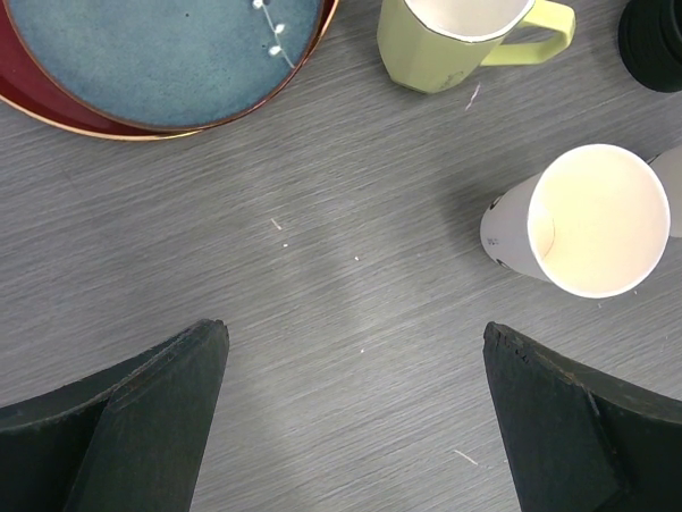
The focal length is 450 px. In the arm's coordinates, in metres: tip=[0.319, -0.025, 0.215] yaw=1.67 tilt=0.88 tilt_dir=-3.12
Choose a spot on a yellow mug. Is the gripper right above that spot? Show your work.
Yellow mug: pixel (435, 42)
Where the gripper would land: (334, 297)
Offset right in the image ≈ 0.053 m
Offset up in the image ≈ 0.147 m
Image right, in the arm's axes = (cos(yaw), sin(yaw)) = (cos(1.67), sin(1.67)) = (-0.099, 0.995)
Image up, in the arm's axes = (-sin(yaw), cos(yaw)) = (-0.995, -0.099)
Move = offset right × image right + offset up × image up = 0.053 × (-0.099, 0.995) + 0.147 × (-0.995, -0.099) = (-0.152, 0.038) m
Target = tip + move = (0.319, -0.025) + (-0.152, 0.038) = (0.167, 0.013) m
Length of the move = √((-0.152)² + 0.038²) = 0.157 m
Lined up (within 0.02 m)? 0.157 ≥ 0.02, so no
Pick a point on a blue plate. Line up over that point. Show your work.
Blue plate: pixel (165, 65)
Where the gripper would land: (334, 297)
Offset right in the image ≈ -0.119 m
Offset up in the image ≈ 0.166 m
Image right, in the arm's axes = (cos(yaw), sin(yaw)) = (cos(1.67), sin(1.67)) = (-0.099, 0.995)
Image up, in the arm's axes = (-sin(yaw), cos(yaw)) = (-0.995, -0.099)
Move = offset right × image right + offset up × image up = -0.119 × (-0.099, 0.995) + 0.166 × (-0.995, -0.099) = (-0.153, -0.135) m
Target = tip + move = (0.319, -0.025) + (-0.153, -0.135) = (0.166, -0.160) m
Length of the move = √((-0.153)² + (-0.135)²) = 0.204 m
Lined up to begin with (within 0.02 m)? 0.204 ≥ 0.02, so no
